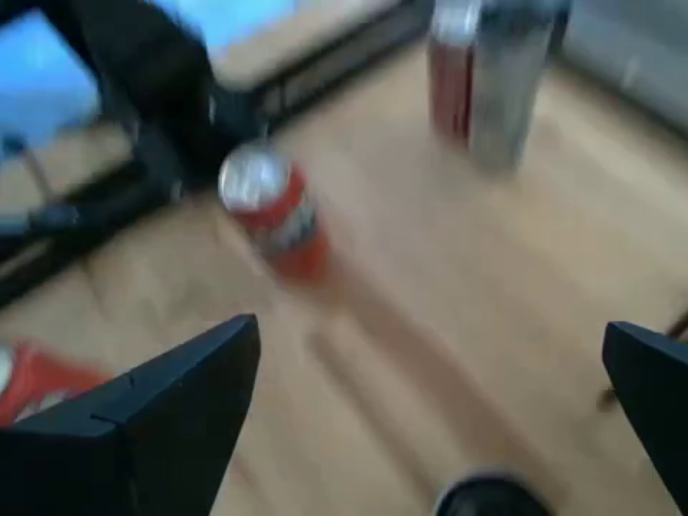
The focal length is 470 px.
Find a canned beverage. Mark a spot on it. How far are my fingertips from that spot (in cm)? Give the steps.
Where the fingertips would meet: pixel (444, 336), depth ~ 10.9 cm
Canned beverage: pixel (267, 199), depth ~ 33.0 cm
Ahead = object depth - fingertip depth = 33.0 - 10.9 = 22.1 cm
Right of the fingertips ~ -10.4 cm
Down from the fingertips ~ -5.9 cm
Total distance = sqrt(ahead**2 + right**2 + down**2) = sqrt(22.1**2 + (-10.4)**2 + (-5.9)**2) = 25.1 cm
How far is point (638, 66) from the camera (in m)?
0.516
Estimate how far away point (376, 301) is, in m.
0.419
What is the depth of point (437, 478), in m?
0.347
